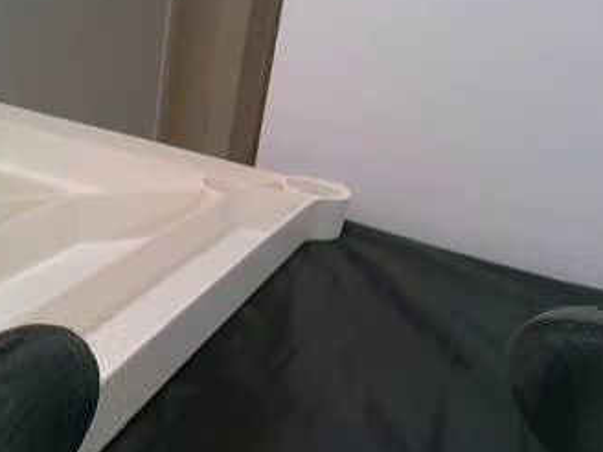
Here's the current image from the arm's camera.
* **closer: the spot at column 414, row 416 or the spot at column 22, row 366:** The spot at column 22, row 366
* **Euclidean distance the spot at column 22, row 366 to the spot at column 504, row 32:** 0.548 m
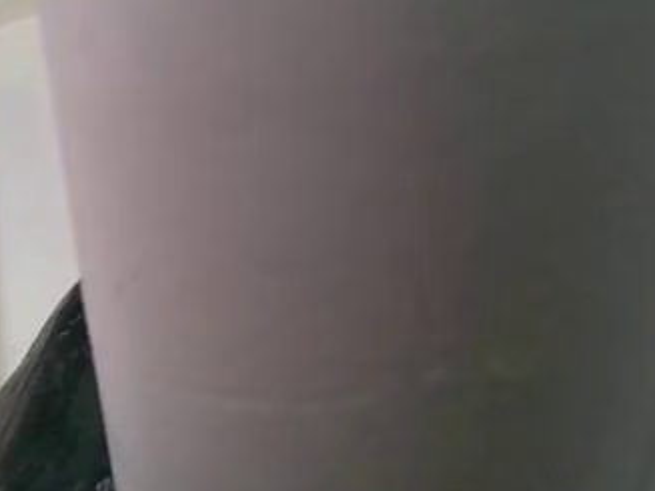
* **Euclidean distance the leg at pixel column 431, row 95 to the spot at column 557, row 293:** 0.016 m
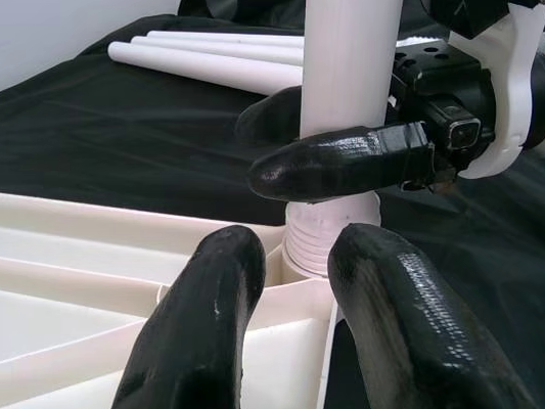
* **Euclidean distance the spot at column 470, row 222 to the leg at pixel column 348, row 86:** 0.164 m
